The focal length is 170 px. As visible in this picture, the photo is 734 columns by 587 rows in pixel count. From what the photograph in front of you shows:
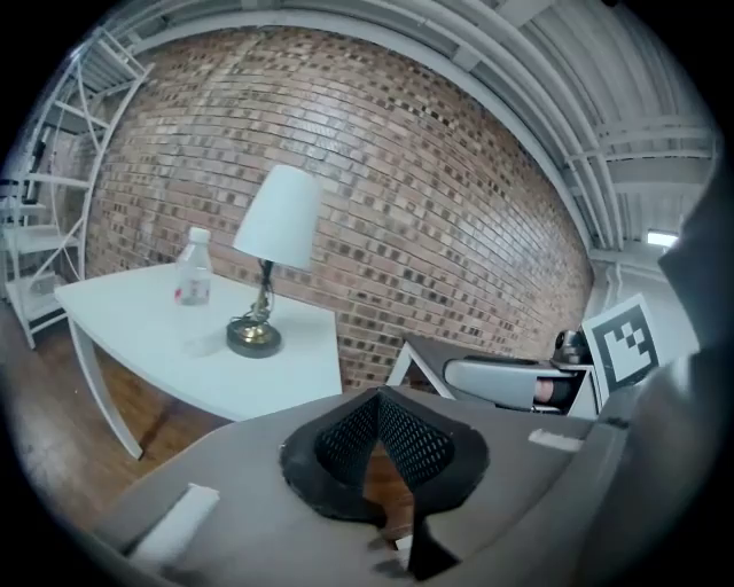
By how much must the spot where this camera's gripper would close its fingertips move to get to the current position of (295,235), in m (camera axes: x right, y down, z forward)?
(-0.144, -0.160, 0.177)

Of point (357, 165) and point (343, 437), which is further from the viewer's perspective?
point (357, 165)

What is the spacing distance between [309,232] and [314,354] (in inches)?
11.69

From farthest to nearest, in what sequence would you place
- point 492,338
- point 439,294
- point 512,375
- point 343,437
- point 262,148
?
1. point 492,338
2. point 439,294
3. point 262,148
4. point 512,375
5. point 343,437

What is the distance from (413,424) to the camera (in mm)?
71

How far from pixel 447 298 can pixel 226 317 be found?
981 mm

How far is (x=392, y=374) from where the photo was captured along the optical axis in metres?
0.905

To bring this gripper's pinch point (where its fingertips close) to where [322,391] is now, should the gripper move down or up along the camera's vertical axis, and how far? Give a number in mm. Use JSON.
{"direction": "down", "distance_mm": 138}

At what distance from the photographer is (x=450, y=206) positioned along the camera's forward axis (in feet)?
2.604

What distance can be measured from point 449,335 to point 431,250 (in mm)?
521

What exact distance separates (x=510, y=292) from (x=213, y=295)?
162.9 cm

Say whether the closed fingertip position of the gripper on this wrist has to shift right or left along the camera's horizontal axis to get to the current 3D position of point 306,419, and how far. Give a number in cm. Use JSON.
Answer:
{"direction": "left", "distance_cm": 4.0}

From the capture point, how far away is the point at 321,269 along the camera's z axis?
73.8 cm

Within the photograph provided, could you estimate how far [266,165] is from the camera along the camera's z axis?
1.876 feet

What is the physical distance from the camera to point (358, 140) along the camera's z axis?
0.625 meters

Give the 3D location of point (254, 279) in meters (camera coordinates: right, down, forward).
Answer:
(-0.517, -0.070, 0.678)

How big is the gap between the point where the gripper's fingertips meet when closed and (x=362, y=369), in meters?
0.874

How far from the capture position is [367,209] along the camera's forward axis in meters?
0.716

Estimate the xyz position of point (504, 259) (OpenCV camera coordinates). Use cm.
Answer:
(86.7, -23.1, 95.4)

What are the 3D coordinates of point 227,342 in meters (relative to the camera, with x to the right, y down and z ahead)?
(-0.311, 0.103, 0.305)

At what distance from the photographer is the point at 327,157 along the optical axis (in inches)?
24.45

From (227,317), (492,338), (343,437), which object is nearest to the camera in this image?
(343,437)

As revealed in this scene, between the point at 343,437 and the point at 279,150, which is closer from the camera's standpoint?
the point at 343,437

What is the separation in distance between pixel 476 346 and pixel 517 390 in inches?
46.56

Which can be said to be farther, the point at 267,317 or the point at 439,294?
the point at 439,294

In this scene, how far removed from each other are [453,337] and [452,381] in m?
0.972

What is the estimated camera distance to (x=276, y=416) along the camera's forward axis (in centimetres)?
7.2
